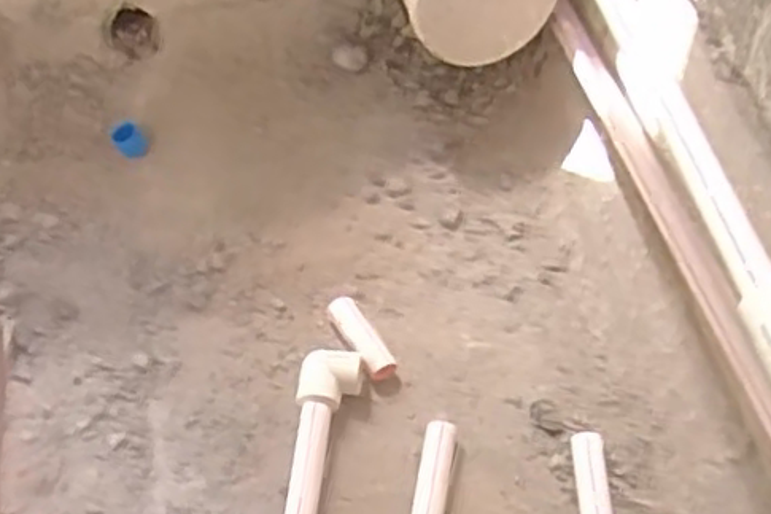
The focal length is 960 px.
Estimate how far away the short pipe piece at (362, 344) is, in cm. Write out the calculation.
Endpoints: (333, 299), (388, 378)
Physical span: about 6.8 cm
Span in the image = sqrt((388 - 333)^2 + (378 - 299)^2) = 96 px
Distance from the camera = focal length * physical span / span in the image = 960 * 6.8 / 96 = 68.0 cm
